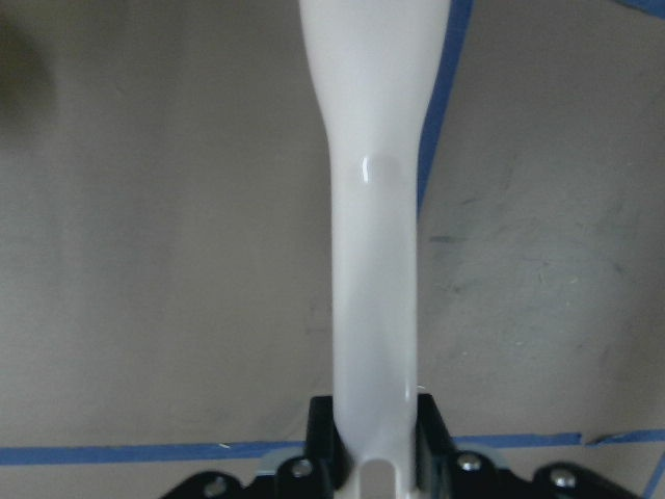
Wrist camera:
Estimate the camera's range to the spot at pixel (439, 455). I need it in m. 0.120
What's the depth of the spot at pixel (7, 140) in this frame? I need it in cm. 16.3
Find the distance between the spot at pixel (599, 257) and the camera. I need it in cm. 24.6
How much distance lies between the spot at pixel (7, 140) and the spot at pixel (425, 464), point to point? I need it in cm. 16.9
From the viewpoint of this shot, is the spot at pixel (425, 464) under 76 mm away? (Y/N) N
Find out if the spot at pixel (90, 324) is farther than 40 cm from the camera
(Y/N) N
